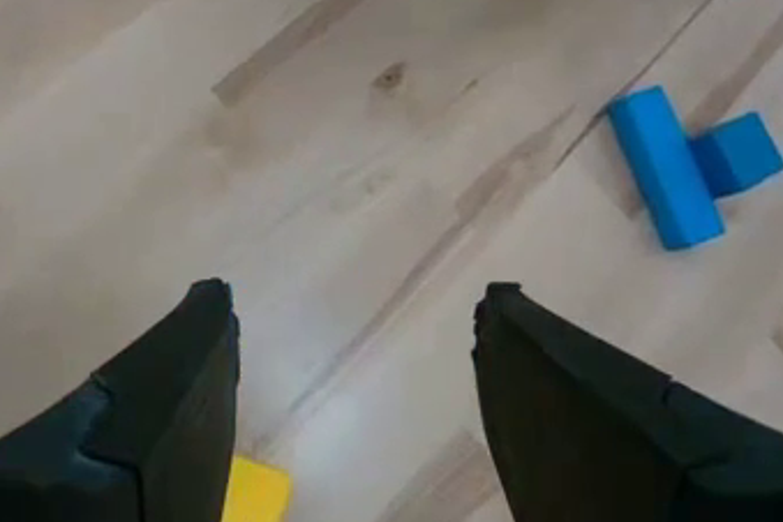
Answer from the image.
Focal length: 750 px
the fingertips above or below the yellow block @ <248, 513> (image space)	above
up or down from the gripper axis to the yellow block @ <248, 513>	down
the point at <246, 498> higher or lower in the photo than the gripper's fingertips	lower
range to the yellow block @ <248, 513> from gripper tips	19.3 centimetres
